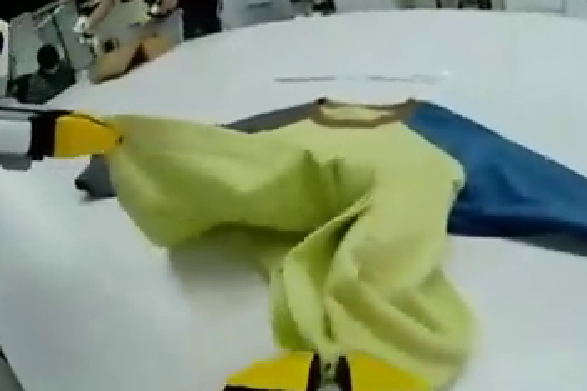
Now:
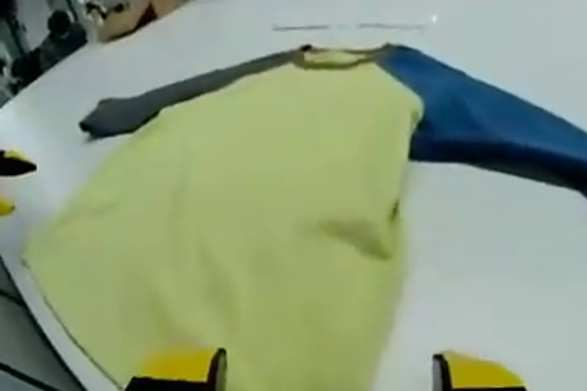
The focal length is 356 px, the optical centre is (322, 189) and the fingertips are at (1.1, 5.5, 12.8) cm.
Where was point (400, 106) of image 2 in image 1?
[439, 172]
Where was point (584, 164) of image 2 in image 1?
out of view
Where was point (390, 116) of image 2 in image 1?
[428, 184]
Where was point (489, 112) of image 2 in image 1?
[529, 180]
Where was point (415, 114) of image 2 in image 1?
[456, 182]
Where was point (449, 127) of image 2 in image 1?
[489, 197]
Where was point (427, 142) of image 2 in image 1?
[465, 213]
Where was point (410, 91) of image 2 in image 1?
[446, 154]
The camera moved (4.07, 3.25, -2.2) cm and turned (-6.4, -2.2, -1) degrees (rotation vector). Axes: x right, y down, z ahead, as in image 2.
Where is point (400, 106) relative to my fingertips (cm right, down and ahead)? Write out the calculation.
Same point in image 1: (439, 172)
Lens distortion: small
Without the rotation = (439, 172) rotated by (6.4, 2.2, 1) degrees = (456, 133)
Shift in x = 456 − 400 = 56 px
Pixels from centre = 456 − 322 = 134 px
Depth = (focal length × move right − pixels from centre × move ahead) / shift = (356 × 4.07 − 134 × (-2.2)) / 56 = (1448.92 − (-294.8)) / 56 = 1743.72 / 56 = 31.1 cm
Right of the camera ≈ 7.1 cm
Down from the camera ≈ -7.5 cm
Offset = (right, down, depth) − fingertips = (7.1, -7.5, 31.1) − (1.1, 5.5, 12.8) = (6.0, -13.0, 18.3) cm
If I closed now, would that point be between the fingertips? no
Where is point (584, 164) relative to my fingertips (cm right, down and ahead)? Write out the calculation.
Same point in image 1: out of view, so can't triangulate
Depth ≈ 20.8 cm
Right of the camera ≈ 19.2 cm
Down from the camera ≈ -1.8 cm
Offset = (right, down, depth) − fingertips = (19.2, -1.8, 20.8) − (1.1, 5.5, 12.8) = (18.1, -7.3, 8.0) cm
If I closed now, would that point be between the fingertips? no
